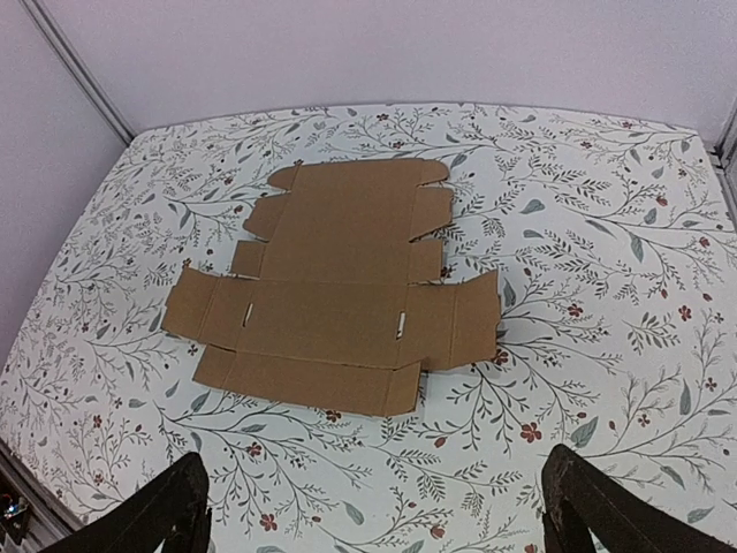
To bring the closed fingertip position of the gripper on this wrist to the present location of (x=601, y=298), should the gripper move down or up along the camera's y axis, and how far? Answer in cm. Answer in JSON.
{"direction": "up", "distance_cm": 2.8}

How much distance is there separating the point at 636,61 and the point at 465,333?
17.14 inches

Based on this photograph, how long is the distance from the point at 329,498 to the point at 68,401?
41.3 cm

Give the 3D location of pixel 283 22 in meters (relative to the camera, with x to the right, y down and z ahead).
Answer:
(-0.128, -0.374, 0.493)

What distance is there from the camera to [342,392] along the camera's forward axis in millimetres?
359

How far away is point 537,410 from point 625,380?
92 millimetres

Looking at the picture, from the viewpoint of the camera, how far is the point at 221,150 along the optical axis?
0.624 m

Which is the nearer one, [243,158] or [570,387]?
[570,387]

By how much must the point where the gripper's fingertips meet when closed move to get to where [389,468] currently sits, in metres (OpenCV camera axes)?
(0.016, 0.116, 0.221)

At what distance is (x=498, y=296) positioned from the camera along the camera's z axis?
0.329m

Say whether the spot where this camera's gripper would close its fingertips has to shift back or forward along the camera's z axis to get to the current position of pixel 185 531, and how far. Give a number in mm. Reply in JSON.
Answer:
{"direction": "back", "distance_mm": 25}

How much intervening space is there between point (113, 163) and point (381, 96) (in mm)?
659

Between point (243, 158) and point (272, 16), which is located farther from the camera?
point (243, 158)

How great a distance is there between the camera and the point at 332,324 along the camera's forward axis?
39.9cm

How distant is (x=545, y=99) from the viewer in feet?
1.631

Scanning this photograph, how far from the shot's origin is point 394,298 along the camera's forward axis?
39.9 cm

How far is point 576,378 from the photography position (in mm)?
315

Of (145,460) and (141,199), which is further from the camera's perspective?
(141,199)

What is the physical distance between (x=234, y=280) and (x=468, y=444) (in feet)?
1.059

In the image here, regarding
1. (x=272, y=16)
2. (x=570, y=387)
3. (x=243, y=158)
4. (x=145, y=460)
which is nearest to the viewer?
(x=570, y=387)

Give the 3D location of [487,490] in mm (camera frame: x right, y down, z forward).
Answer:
(98, 181, 286)

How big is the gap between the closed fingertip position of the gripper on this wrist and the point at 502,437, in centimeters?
25.7

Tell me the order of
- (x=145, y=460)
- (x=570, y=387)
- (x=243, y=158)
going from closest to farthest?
(x=570, y=387) < (x=145, y=460) < (x=243, y=158)

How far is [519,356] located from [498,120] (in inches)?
13.45

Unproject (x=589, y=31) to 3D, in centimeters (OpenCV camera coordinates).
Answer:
(28.1, -31.1, 38.4)

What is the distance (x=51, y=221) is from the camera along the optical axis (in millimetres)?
633

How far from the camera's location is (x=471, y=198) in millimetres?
446
